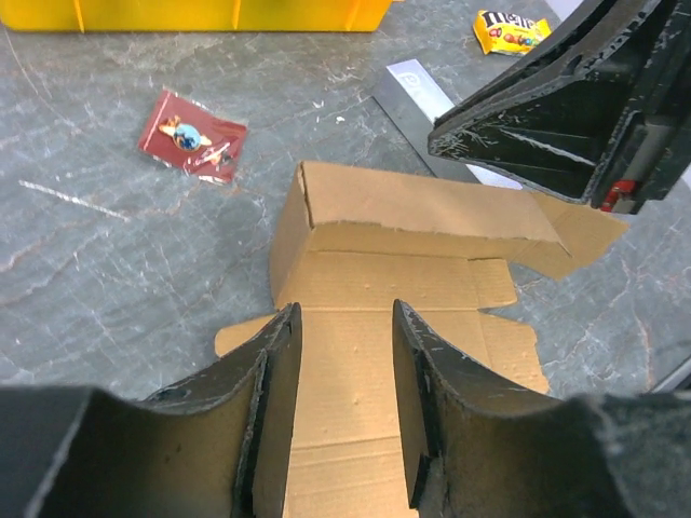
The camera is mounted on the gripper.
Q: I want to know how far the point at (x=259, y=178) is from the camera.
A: 34.1cm
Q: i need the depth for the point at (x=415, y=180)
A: 27.5cm
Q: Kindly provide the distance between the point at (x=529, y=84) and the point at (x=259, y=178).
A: 22.3cm
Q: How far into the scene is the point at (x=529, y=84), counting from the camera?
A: 17.6cm
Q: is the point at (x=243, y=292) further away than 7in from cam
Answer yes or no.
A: yes
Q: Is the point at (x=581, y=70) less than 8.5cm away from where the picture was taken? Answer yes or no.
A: no
